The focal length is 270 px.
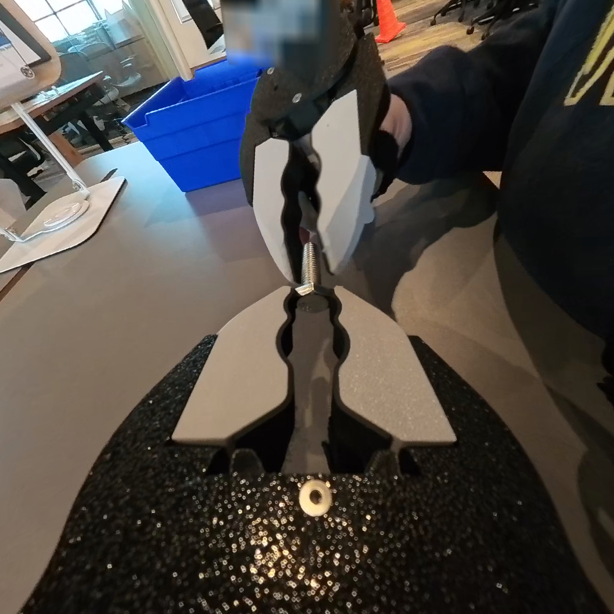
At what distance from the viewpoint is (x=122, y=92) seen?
4543mm

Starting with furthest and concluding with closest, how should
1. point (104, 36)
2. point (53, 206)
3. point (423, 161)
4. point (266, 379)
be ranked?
1. point (104, 36)
2. point (53, 206)
3. point (423, 161)
4. point (266, 379)

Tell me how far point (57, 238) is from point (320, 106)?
474mm

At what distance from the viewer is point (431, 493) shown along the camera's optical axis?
0.050 metres

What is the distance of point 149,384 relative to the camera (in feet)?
0.690

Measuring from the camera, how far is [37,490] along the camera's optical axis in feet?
0.592

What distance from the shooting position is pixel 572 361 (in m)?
0.143

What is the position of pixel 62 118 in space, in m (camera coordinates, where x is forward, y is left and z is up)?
(2.014, 1.756, 1.362)

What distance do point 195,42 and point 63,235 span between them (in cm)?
660.1

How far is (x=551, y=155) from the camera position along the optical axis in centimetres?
14.8

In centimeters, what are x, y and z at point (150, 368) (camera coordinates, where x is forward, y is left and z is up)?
(22.0, 12.5, -4.9)

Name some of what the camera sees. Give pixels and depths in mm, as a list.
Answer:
- grey tabletop (135, 265): 325 mm

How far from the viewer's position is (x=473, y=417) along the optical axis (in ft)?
0.220

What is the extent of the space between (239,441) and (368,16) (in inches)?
183.03

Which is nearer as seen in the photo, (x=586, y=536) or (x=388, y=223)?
(x=586, y=536)

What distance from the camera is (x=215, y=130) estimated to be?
338 mm

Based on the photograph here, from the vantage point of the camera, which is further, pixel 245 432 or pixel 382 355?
pixel 382 355

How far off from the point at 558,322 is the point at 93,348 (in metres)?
0.357
